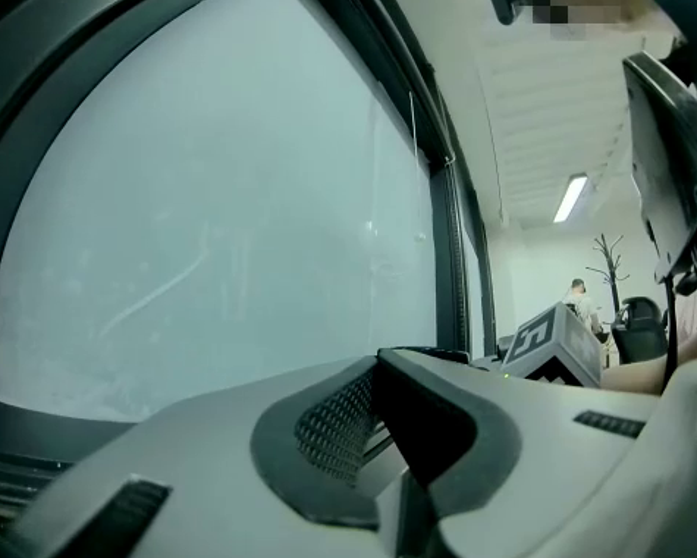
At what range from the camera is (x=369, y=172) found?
15.14 inches

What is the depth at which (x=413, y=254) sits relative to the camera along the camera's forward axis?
0.523 metres

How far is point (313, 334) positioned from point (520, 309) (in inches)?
132.93

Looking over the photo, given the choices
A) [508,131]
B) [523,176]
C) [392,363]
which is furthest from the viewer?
[523,176]

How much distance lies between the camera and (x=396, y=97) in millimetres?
494

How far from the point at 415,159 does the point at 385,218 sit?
0.364 m

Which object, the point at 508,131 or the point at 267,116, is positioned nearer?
the point at 267,116

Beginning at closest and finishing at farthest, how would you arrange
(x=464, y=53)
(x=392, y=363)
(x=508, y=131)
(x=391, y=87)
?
(x=392, y=363)
(x=391, y=87)
(x=464, y=53)
(x=508, y=131)

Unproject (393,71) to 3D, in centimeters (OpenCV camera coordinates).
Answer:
(10.5, -53.9, 42.1)

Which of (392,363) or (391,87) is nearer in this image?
(392,363)

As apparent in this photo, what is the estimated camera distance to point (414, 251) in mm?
536

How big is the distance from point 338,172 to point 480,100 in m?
1.770

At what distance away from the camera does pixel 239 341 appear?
183mm

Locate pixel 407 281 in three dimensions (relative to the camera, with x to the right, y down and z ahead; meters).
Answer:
(0.130, 0.006, 0.482)

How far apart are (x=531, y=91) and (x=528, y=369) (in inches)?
83.95

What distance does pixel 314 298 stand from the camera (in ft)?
0.849

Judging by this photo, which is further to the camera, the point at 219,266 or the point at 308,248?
the point at 308,248

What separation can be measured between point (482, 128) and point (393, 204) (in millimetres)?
1750

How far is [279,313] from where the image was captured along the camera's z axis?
0.718 feet

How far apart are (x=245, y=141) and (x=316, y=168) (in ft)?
0.342

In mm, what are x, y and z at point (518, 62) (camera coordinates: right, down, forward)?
(1153, -1485, 824)

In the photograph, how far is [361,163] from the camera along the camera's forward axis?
1.203 feet

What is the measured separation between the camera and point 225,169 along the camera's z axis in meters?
0.176
